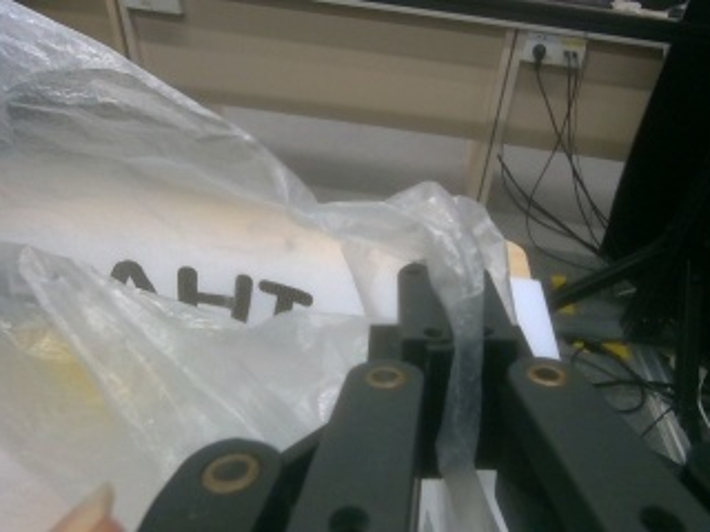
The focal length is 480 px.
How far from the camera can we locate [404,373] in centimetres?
7.4

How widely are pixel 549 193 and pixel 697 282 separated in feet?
2.115

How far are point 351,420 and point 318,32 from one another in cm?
160.5

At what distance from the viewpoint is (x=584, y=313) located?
1.379m

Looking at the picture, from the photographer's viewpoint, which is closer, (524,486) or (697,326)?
(524,486)

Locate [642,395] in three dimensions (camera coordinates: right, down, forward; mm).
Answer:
(720, 326, 1145)

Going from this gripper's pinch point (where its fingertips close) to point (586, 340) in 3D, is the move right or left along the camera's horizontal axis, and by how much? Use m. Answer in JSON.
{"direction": "right", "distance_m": 0.630}

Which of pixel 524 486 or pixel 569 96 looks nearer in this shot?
pixel 524 486

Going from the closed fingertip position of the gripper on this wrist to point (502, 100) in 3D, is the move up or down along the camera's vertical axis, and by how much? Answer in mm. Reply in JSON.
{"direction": "up", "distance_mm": 535}

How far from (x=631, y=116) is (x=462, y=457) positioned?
65.12 inches

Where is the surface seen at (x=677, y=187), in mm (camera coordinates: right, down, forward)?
(804, -197, 1131)

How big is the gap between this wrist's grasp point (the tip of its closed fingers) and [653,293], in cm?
134.6

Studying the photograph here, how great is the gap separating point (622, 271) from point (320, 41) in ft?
3.677

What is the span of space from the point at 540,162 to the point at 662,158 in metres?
0.489

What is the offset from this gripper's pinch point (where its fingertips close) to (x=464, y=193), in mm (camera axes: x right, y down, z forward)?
(444, -308, 1878)

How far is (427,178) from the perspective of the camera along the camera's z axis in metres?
2.106

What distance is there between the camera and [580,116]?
1.450 meters

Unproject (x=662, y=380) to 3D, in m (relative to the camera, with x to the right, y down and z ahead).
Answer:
(0.803, 0.299, 1.190)

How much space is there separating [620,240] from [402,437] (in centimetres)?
146.2

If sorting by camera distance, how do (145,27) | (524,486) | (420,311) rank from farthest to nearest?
(145,27)
(420,311)
(524,486)

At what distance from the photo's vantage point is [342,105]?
1619 mm

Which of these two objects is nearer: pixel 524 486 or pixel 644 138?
pixel 524 486

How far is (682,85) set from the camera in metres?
1.007

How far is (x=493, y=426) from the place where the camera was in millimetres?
81

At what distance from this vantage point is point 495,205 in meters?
1.892

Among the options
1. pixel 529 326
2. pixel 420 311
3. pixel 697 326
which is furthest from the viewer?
pixel 697 326

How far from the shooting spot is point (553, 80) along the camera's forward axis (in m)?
1.412
